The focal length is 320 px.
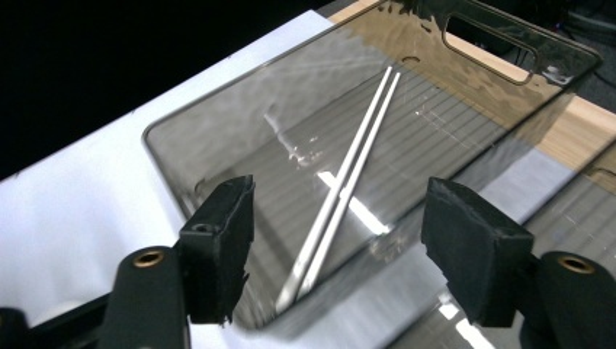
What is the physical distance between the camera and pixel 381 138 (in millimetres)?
274

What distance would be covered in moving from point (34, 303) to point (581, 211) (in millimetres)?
408

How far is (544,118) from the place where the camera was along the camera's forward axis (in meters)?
0.199

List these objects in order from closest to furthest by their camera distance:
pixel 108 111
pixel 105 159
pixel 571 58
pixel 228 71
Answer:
pixel 571 58
pixel 105 159
pixel 228 71
pixel 108 111

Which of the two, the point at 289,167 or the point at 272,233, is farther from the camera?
the point at 289,167

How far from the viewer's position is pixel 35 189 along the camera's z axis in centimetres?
30.7

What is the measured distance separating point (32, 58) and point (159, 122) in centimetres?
24.1

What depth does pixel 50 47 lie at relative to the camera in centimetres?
33.7

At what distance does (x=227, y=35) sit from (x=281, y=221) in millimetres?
292

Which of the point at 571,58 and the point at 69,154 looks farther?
the point at 69,154

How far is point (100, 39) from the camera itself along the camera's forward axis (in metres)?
0.354

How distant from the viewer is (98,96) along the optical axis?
37.5 cm

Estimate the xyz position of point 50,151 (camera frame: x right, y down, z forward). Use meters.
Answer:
(-0.306, -0.027, 0.372)

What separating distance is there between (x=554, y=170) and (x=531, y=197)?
0.031 meters

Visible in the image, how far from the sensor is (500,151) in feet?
0.621

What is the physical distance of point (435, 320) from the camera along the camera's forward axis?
193 mm

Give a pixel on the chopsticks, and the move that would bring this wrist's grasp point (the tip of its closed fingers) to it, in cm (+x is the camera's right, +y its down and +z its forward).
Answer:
(347, 186), offset (2.3, 0.3, 14.0)

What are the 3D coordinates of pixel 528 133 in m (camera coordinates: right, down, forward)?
(0.140, -0.026, 0.200)
